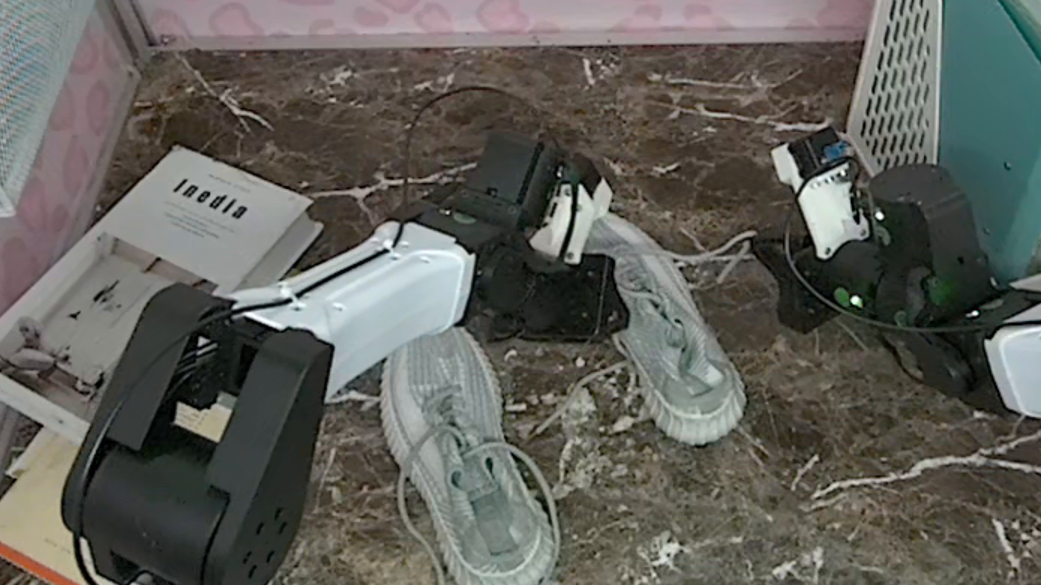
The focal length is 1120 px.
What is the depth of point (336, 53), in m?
1.24
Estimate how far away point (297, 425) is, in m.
0.51
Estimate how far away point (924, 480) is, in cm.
91.5
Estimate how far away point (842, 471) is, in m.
0.92
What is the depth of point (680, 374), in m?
0.91
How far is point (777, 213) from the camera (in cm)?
108.7
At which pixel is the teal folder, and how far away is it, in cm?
(1025, 87), 78.5 cm
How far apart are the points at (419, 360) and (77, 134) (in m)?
0.49
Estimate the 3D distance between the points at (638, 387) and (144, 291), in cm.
43.8
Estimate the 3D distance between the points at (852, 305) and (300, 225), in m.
0.51
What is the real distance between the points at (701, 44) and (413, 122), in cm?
32.4
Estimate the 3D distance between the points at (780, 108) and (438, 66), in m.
0.37
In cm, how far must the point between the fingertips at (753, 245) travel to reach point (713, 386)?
12.2
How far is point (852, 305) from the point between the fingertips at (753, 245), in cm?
13.4
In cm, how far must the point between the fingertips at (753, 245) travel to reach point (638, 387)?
15.8
